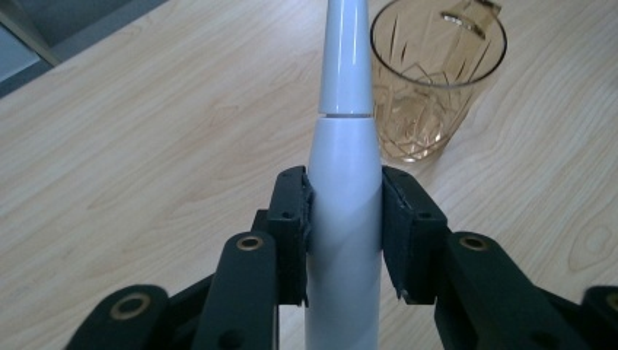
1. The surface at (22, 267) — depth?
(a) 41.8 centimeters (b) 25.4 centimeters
b
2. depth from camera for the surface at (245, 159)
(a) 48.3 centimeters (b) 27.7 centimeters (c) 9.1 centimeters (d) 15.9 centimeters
b
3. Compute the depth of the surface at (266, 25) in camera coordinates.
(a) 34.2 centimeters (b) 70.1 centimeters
a
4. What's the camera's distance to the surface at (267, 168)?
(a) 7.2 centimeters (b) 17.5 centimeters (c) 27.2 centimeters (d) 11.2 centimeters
c
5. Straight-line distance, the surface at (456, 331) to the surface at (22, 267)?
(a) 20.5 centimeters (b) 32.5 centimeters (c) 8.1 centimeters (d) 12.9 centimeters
b
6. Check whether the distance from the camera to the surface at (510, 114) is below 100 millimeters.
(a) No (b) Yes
a
